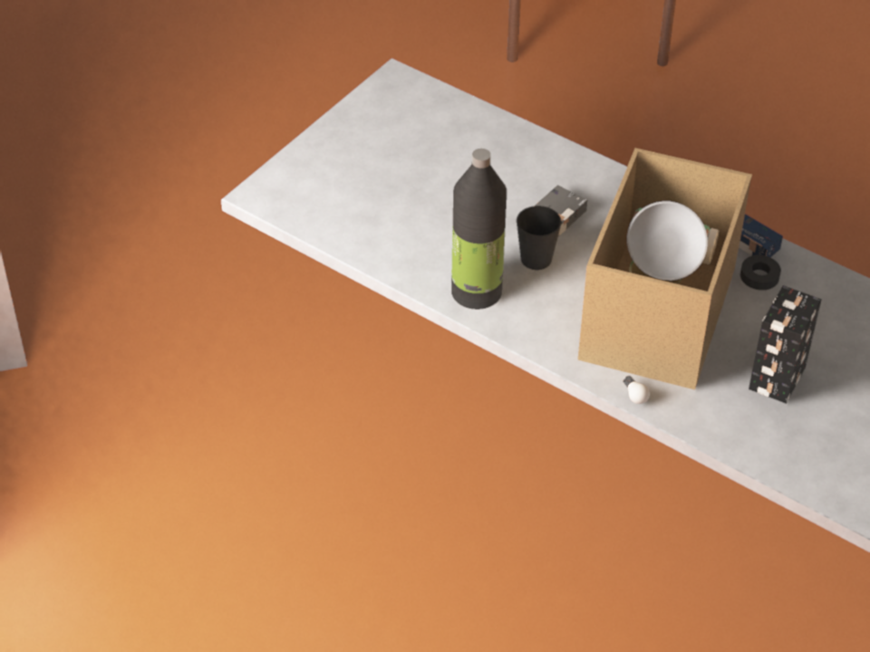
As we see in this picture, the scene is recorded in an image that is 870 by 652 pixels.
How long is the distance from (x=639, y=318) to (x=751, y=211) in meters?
1.37

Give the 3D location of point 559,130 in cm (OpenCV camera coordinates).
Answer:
(30.2, -47.4, 431.6)

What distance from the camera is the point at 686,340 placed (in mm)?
2840

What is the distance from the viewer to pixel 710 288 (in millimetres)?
2765

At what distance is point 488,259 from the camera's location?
2.95 metres

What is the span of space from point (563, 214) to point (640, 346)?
1.237 ft

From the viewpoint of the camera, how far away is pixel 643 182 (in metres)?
3.03

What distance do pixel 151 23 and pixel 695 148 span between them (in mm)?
1441

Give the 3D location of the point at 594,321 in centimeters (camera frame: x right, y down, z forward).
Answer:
(25.9, -0.8, 287.8)

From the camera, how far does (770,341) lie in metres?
2.82

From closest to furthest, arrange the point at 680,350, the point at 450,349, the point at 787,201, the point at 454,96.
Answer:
the point at 680,350 → the point at 454,96 → the point at 450,349 → the point at 787,201

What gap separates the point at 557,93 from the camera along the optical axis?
4414mm

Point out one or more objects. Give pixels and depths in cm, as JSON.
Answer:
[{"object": "bottle", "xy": [478, 234], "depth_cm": 290.9}]

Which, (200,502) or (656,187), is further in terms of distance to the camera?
(200,502)

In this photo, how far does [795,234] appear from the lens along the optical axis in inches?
160.19

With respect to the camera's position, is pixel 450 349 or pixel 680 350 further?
pixel 450 349

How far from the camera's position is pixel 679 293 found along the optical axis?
2.77 m

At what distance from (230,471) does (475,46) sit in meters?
1.49
